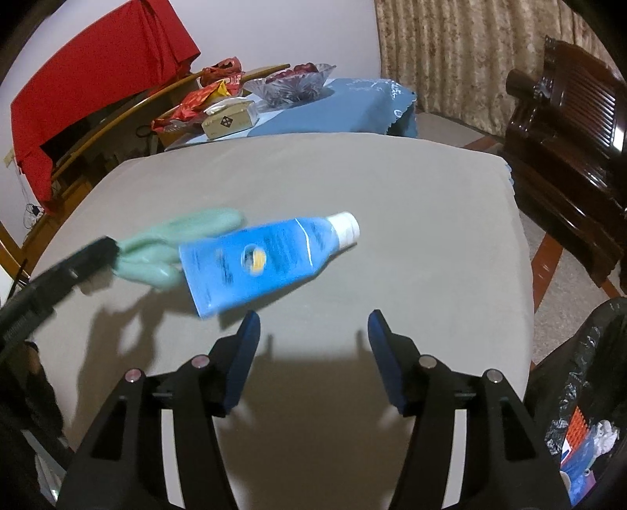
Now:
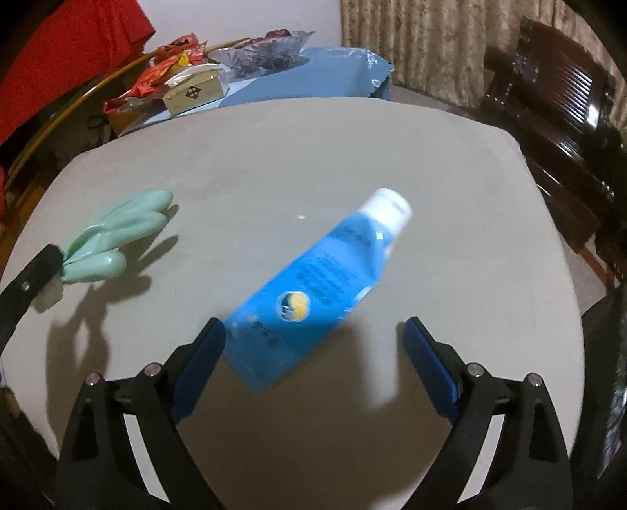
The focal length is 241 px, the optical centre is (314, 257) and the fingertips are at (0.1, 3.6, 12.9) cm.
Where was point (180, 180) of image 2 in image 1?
[212, 198]
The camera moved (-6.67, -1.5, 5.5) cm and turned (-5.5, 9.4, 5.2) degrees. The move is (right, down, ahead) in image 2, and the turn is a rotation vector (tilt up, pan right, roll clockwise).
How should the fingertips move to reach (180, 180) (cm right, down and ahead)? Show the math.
Same point in image 1: (212, 198)
Lens distortion: too large to triangulate
Estimated depth ≈ 21.3 cm
Right of the camera ≈ -13.9 cm
Down from the camera ≈ -7.9 cm
From the fingertips = (right, down, depth) - fingertips = (-13.9, -7.9, 21.3) - (0.1, 3.6, 12.9) = (-14.0, -11.5, 8.4) cm
Is that point where the fingertips would close? no
